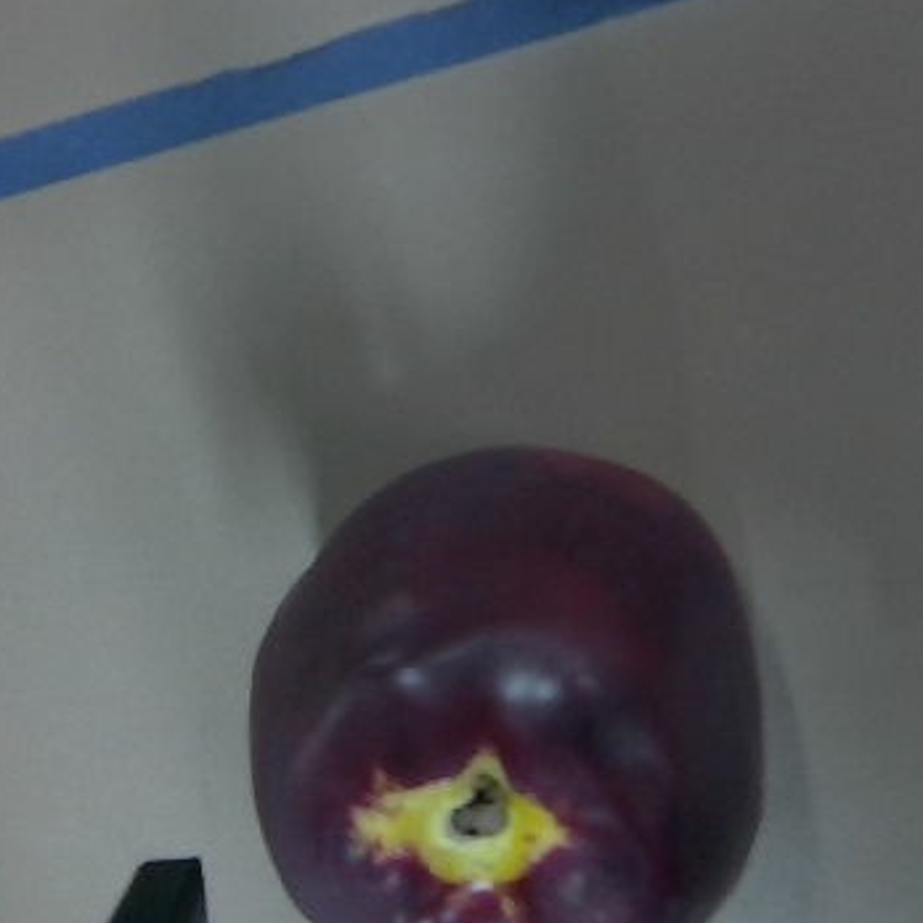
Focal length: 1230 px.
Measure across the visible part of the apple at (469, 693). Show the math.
Real size ~ 7.7 cm
Endpoints: (300, 581), (739, 874)
Size in pixels = sqrt((739 - 300)**2 + (874 - 581)**2) = 528 px
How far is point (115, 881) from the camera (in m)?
0.243
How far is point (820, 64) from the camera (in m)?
0.200
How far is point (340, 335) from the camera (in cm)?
21.6
